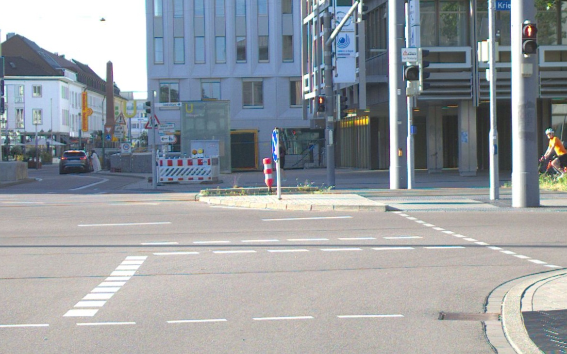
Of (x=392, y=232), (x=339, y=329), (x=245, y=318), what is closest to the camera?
(x=339, y=329)

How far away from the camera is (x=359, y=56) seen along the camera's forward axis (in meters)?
66.8

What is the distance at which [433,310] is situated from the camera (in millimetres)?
14071

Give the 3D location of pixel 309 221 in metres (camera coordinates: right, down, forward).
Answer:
(0.41, 0.70, 26.56)

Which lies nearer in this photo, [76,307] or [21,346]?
[21,346]

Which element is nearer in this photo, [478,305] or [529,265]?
[478,305]

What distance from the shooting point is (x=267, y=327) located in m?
13.0

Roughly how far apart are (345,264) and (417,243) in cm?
318

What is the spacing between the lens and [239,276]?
17.6 m

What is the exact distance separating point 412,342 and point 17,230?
1400 centimetres

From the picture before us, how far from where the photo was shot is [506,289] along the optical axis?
15826 mm

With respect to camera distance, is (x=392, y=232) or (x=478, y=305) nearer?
(x=478, y=305)

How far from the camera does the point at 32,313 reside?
45.6 ft

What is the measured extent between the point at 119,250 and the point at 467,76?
1785 inches

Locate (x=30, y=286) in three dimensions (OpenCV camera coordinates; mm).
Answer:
(-2491, 1078, 16480)

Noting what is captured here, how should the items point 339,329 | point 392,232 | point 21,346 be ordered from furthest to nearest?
point 392,232 > point 339,329 > point 21,346

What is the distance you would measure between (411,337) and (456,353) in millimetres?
845

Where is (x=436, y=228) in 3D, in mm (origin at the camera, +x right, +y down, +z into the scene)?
(2275, 764, 24745)

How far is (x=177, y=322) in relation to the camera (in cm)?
1335

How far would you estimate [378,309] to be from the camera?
14.2 meters

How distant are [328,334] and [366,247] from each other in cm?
912

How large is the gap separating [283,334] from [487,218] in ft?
46.9

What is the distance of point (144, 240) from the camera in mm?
23207
